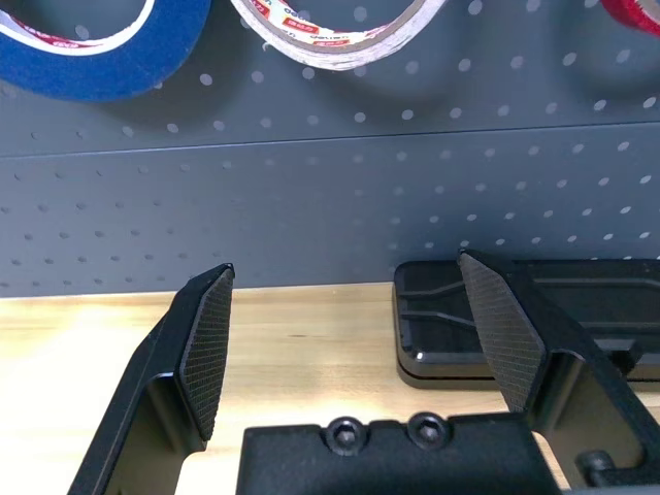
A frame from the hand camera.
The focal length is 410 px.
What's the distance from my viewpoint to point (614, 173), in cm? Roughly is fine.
Approximately 31 centimetres.
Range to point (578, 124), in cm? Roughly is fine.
Close to 28 centimetres.
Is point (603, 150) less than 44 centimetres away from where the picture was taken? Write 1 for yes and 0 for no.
1
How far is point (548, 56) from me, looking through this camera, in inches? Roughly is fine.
About 10 inches.
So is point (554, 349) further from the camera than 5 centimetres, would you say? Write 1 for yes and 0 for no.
1
